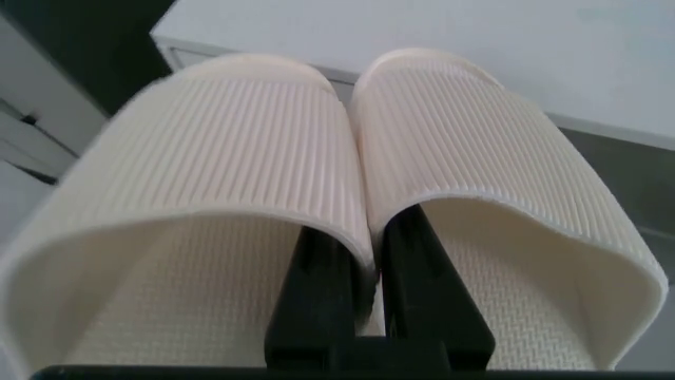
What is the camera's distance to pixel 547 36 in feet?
1.023

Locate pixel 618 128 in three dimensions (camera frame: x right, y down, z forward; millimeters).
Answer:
(213, -45, 259)

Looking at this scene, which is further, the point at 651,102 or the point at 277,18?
the point at 277,18

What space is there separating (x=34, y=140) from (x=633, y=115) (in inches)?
30.19

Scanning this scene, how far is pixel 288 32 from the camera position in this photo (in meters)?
0.352

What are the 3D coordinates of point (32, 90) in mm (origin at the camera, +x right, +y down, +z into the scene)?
(-422, -136, 482)

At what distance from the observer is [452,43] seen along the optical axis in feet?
1.048

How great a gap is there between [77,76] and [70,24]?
7.2 centimetres

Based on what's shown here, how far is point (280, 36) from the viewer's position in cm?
35.0

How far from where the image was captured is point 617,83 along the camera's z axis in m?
0.278

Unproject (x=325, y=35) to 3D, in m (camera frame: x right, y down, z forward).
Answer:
(-0.010, -0.151, 0.343)

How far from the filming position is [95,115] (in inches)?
22.45

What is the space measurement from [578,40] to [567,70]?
41 millimetres

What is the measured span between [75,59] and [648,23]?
703mm

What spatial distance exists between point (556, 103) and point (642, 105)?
62 mm

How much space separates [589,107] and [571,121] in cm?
1.9

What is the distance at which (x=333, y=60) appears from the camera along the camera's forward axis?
32.4cm

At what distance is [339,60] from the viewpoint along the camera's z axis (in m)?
0.323

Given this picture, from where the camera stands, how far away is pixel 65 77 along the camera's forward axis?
0.513 metres
